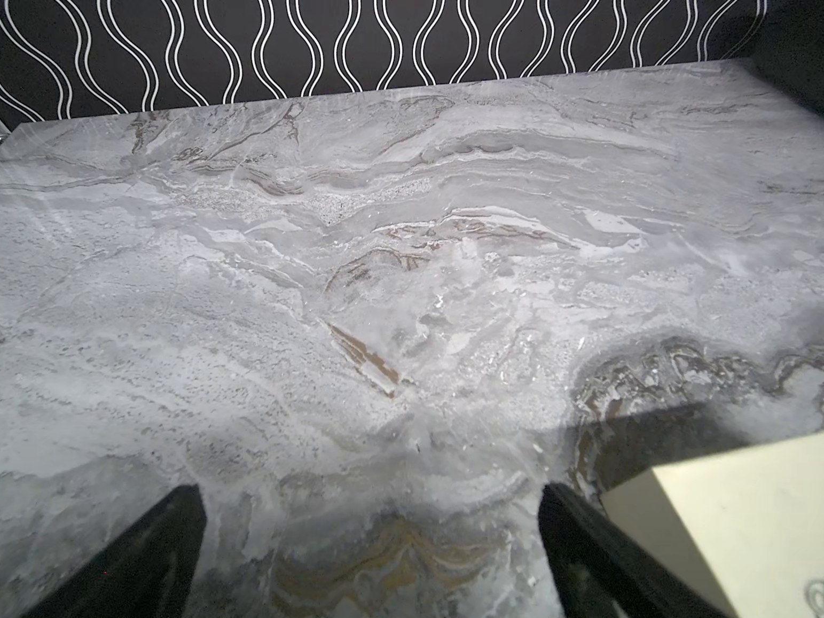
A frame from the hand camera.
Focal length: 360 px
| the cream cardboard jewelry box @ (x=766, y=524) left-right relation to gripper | right |
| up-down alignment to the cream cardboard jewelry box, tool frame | down: 0.5 in |
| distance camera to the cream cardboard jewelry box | 4.1 in |
